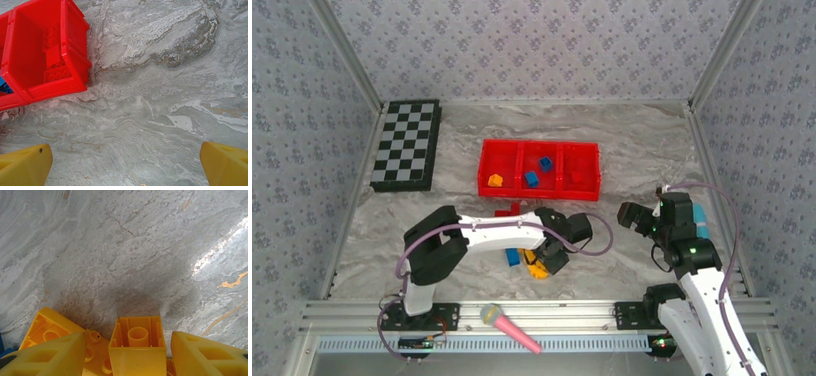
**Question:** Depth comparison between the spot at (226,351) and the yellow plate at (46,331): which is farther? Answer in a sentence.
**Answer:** My answer is the yellow plate at (46,331).

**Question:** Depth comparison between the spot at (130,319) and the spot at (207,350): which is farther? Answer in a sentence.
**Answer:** My answer is the spot at (130,319).

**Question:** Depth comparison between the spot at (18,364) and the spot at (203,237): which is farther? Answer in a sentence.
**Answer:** My answer is the spot at (203,237).

